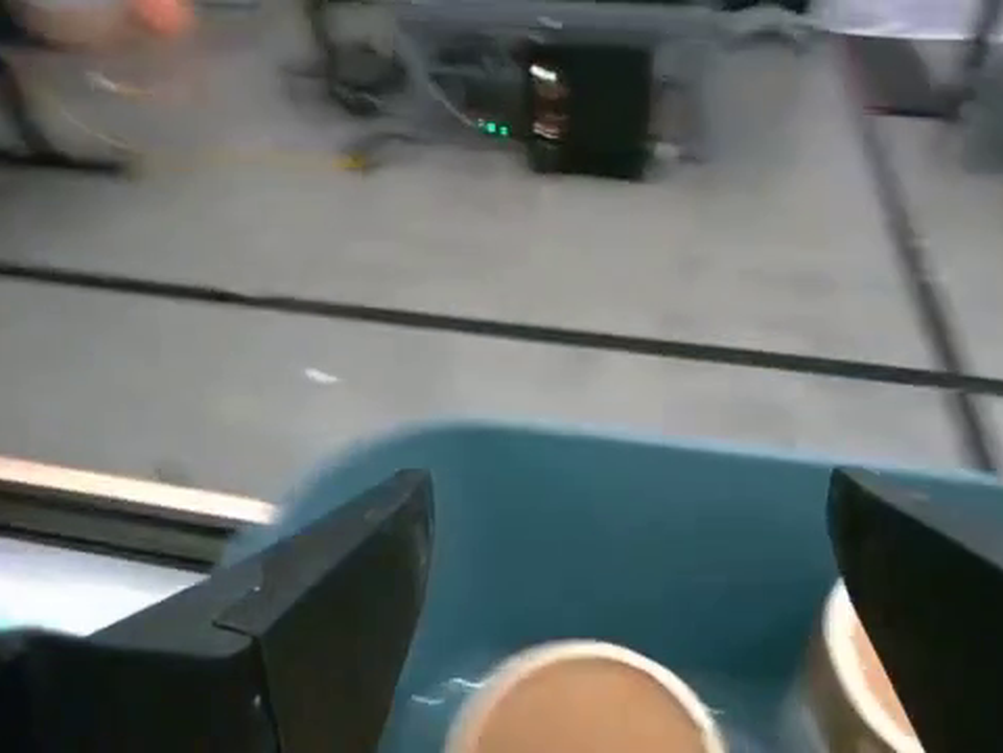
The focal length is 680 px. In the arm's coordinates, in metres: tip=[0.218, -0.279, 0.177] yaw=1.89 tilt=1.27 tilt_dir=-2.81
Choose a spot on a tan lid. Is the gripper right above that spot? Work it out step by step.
Tan lid: at (577, 693)
Where the gripper would land: (625, 710)
Gap right in the image: about -0.011 m
Gap up in the image: about 0.004 m
Image right, in the arm's axes = (cos(yaw), sin(yaw)) = (cos(1.89), sin(1.89)) = (-0.314, 0.949)
Image up, in the arm's axes = (-sin(yaw), cos(yaw)) = (-0.949, -0.314)
Move = gap right * image right + gap up * image up = -0.011 * (-0.314, 0.949) + 0.004 * (-0.949, -0.314) = (0.000, -0.012) m
New position = tip + move = (0.218, -0.279) + (0.000, -0.012) = (0.218, -0.291) m
Length of the move = sqrt(0.000^2 + (-0.012)^2) = 0.012 m
Lined up (within 0.02 m)? 0.012 < 0.02, so yes
